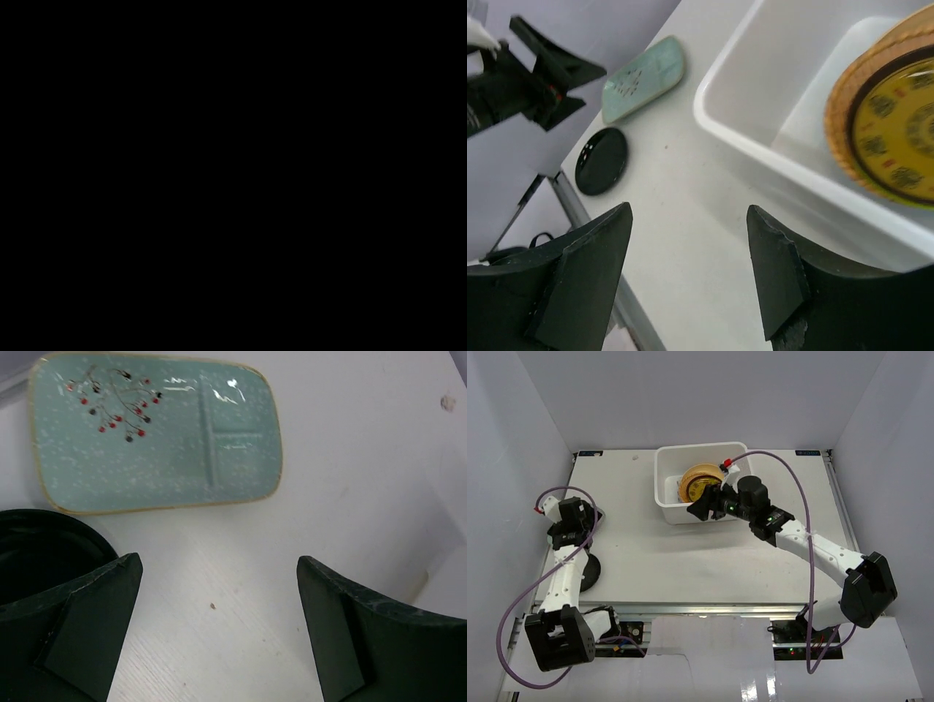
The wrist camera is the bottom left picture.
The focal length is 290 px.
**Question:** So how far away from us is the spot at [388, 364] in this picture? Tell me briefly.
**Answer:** Around 0.373 m.

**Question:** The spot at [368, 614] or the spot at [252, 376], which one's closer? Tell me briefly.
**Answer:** Closer: the spot at [368, 614]

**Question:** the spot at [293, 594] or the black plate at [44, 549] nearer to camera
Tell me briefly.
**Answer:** the black plate at [44, 549]

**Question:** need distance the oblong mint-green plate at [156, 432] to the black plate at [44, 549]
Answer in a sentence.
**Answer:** The distance is about 0.143 m.

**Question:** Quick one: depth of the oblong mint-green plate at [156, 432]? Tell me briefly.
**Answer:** Roughly 0.271 m from the viewpoint.

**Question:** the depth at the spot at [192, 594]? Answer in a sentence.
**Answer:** I'd say 0.286 m.

